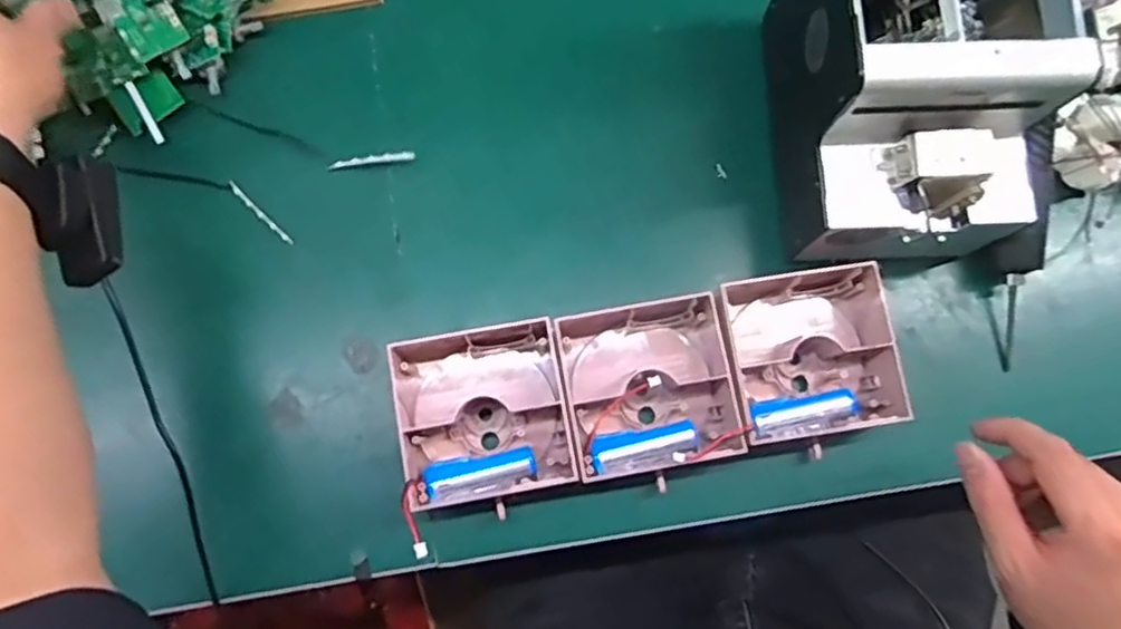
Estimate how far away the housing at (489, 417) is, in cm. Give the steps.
Endpoints: (469, 329), (501, 519)
Real span: about 12.1 cm
Span in the image = sqrt((501 - 469)^2 + (519 - 329)^2) = 193 px
Focal length: about 740 px
Depth = focal length * real span / span in the image = 740 * 12.1 / 193 = 46.4 cm
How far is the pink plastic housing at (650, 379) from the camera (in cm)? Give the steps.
Endpoints: (628, 305), (662, 490)
Real span: about 11.9 cm
Span in the image = sqrt((662 - 628)^2 + (490 - 305)^2) = 188 px
Depth = focal length * real span / span in the image = 740 * 11.9 / 188 = 46.8 cm
